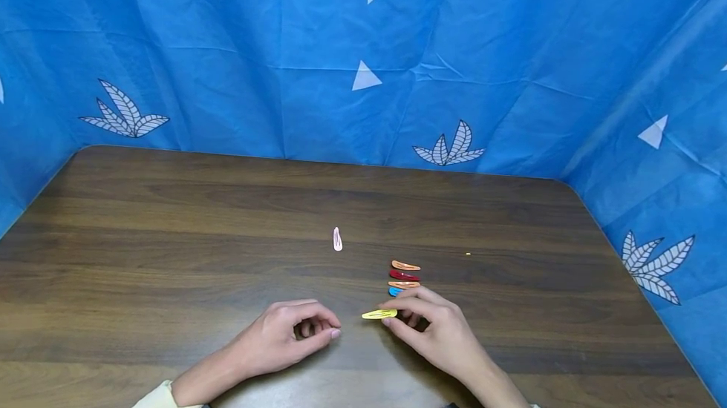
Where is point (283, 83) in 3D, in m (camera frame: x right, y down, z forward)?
(-0.123, -0.208, 0.521)

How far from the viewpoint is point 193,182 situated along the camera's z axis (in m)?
0.600

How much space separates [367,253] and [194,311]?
26.8cm

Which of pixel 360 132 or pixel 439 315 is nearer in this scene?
pixel 439 315

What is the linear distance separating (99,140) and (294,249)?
17.92 inches

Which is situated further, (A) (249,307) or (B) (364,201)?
(B) (364,201)

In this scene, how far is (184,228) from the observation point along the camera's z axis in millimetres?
533

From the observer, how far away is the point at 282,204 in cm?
59.5

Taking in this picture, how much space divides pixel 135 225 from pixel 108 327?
180mm

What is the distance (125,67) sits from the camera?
1.695 ft

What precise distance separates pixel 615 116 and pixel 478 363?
576 mm

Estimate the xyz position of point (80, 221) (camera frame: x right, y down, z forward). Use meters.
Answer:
(-0.441, 0.030, 0.505)

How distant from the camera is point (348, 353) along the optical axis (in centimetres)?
44.4

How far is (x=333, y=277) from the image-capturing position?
51.7cm

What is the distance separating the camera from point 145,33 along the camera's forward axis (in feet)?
1.515

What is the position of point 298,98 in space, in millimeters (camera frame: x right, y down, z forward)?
(-105, -191, 551)

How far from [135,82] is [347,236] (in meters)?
0.448

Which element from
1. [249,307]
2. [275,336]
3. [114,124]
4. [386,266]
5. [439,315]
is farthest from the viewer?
[114,124]

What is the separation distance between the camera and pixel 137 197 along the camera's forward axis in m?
0.556

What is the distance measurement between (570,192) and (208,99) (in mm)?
732

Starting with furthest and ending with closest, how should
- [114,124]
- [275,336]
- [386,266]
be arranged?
[114,124]
[386,266]
[275,336]

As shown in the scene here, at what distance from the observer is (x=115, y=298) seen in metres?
0.435

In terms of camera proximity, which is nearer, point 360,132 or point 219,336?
point 219,336
